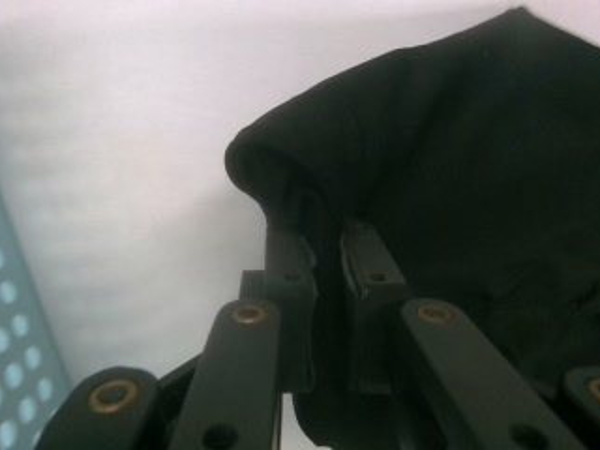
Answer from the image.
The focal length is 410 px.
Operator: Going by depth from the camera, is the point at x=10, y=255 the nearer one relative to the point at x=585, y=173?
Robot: yes
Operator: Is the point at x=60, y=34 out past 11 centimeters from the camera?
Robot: yes
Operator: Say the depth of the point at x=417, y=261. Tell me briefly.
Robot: The camera is 18.6 centimeters from the point at x=417, y=261.
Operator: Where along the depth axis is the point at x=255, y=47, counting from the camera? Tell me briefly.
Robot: 18.9 centimeters from the camera.
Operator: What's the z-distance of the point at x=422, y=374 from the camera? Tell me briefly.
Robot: The depth is 6.3 centimeters.
